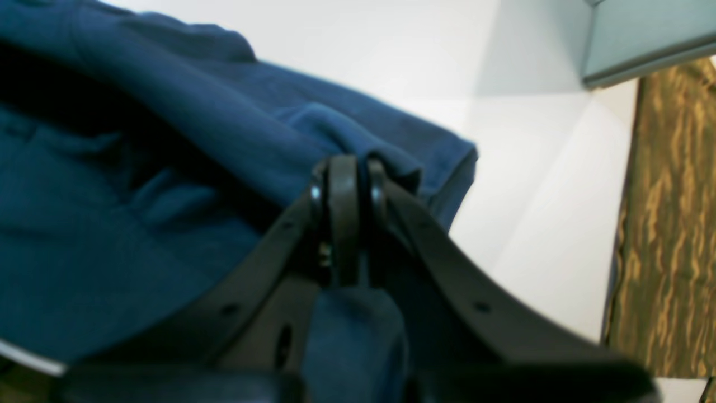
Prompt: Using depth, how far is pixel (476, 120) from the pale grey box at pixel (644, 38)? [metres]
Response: 0.180 m

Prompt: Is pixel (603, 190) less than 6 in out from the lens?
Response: no

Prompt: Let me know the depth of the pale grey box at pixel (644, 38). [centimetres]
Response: 28.1 cm

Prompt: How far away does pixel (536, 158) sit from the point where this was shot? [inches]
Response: 11.8 in

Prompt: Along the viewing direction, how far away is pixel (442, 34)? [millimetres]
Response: 263 mm

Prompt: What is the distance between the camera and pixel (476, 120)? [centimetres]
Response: 27.3 cm

